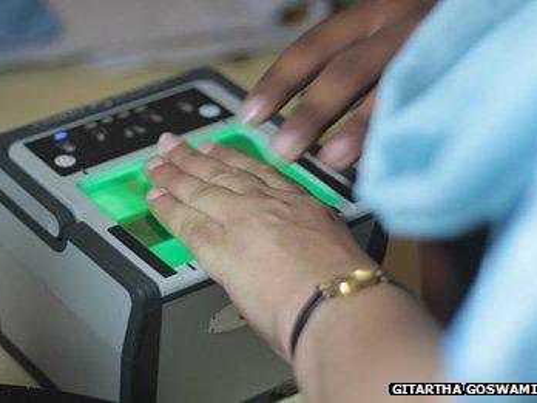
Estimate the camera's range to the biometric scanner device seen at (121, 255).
93 cm
